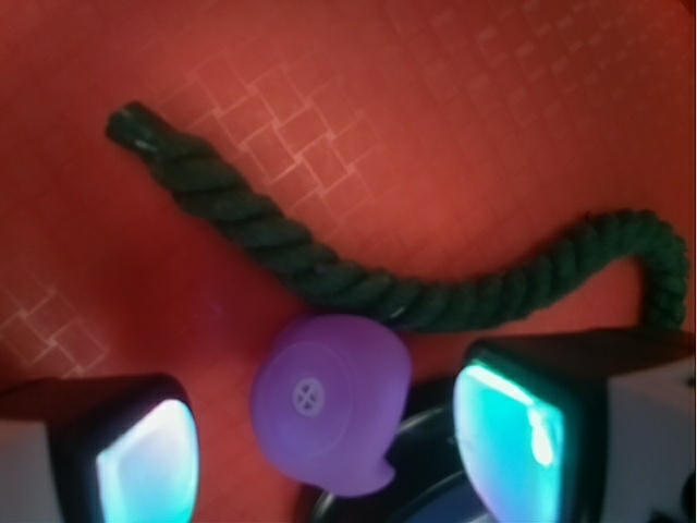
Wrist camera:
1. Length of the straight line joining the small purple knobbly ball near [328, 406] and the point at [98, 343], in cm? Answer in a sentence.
The segment joining the small purple knobbly ball near [328, 406] and the point at [98, 343] has a length of 5.1 cm.
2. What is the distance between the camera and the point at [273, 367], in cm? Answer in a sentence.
The point at [273, 367] has a depth from the camera of 6.9 cm.
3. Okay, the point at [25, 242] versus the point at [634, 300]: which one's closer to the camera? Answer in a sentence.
Of the point at [634, 300] and the point at [25, 242], the one nearer the lens is the point at [25, 242].
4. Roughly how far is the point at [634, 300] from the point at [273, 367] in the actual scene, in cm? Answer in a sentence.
Measured in 3D, the distance from the point at [634, 300] to the point at [273, 367] is 11.7 cm.
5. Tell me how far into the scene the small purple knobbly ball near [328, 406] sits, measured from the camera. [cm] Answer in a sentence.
The small purple knobbly ball near [328, 406] is at a depth of 6.2 cm.
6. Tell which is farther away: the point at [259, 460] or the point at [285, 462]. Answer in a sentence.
Measured from the camera, the farther of the point at [259, 460] and the point at [285, 462] is the point at [259, 460].
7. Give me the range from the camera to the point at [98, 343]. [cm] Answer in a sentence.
The z-distance from the camera to the point at [98, 343] is 7.4 cm.
